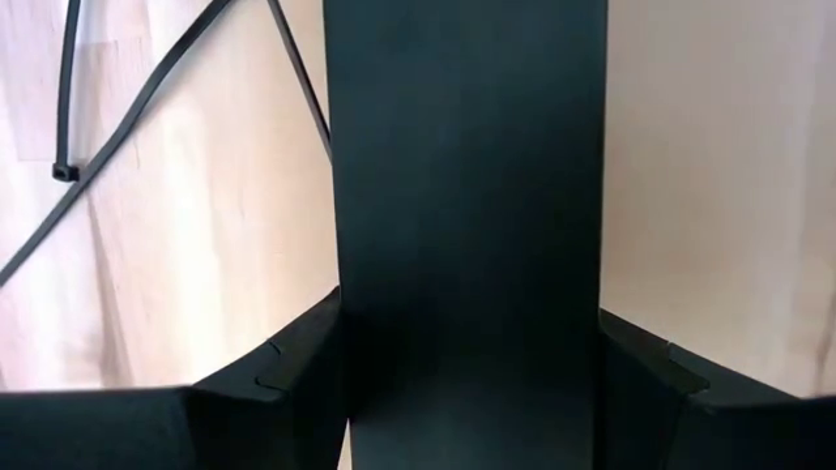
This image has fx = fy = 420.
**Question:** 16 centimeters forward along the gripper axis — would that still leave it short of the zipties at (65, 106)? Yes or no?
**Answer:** No

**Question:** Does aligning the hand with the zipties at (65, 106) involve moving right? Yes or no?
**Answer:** No

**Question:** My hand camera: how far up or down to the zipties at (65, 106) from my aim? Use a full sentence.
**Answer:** Measured in the wrist cam image, the zipties at (65, 106)'s vertical distance from the end effector's aim line is 4.8 centimeters up.

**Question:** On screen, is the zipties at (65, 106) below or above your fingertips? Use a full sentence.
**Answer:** In the photo, the zipties at (65, 106) is above the fingertips.

